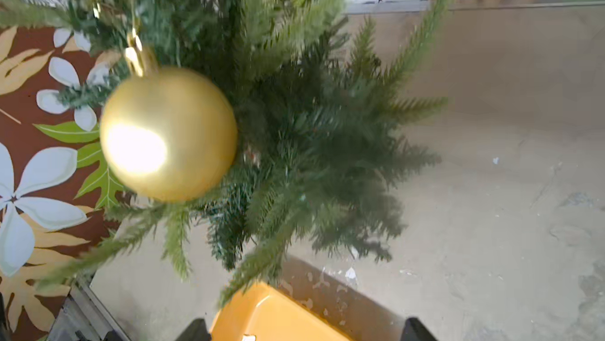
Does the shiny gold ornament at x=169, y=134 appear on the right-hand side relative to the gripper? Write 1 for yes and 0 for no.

0

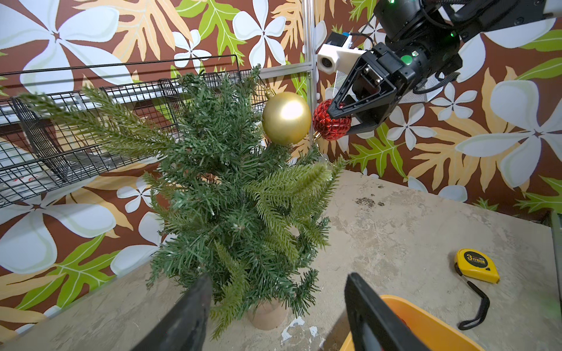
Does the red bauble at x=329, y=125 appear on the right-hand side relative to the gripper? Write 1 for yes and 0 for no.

1

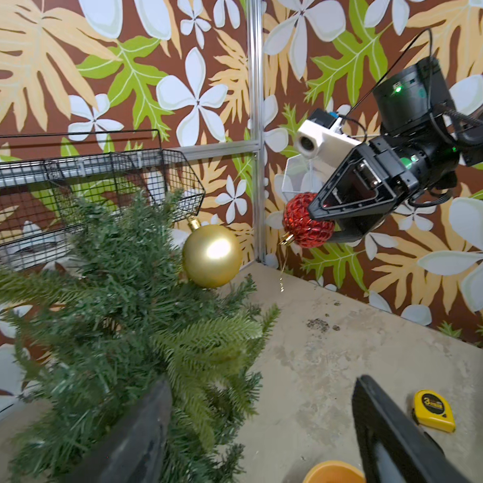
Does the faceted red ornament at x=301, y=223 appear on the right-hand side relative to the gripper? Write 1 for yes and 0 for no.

1

